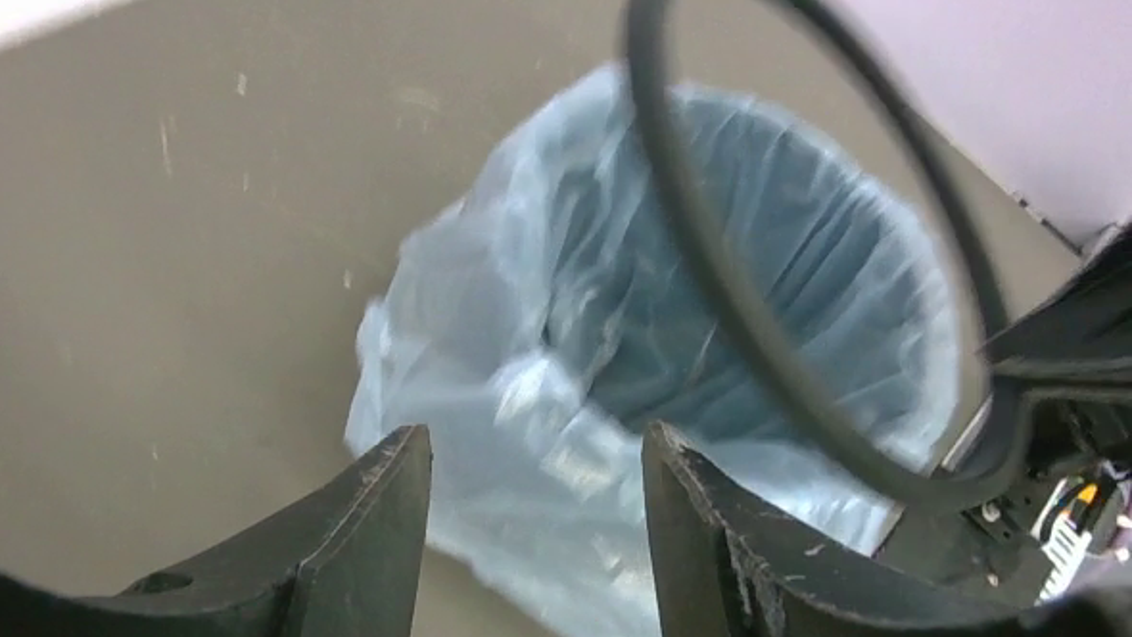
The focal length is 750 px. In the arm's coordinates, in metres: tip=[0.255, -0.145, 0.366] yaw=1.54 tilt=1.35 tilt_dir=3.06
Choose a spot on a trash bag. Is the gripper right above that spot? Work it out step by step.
Trash bag: at (553, 382)
Going straight down, the gripper lands at: (417, 635)
Offset right in the picture ≈ 0.024 m
Offset up in the picture ≈ 0.055 m
Picture right, in the arm's axes = (cos(yaw), sin(yaw)) = (cos(1.54), sin(1.54)) = (0.031, 1.000)
Picture up, in the arm's axes = (-sin(yaw), cos(yaw)) = (-1.000, 0.031)
Move = offset right × picture right + offset up × picture up = 0.024 × (0.031, 1.000) + 0.055 × (-1.000, 0.031) = (-0.054, 0.026) m
Goal = tip + move = (0.255, -0.145) + (-0.054, 0.026) = (0.201, -0.119) m
Distance to move = √((-0.054)² + 0.026²) = 0.060 m
Lined up (within 0.02 m)? 0.060 ≥ 0.02, so no
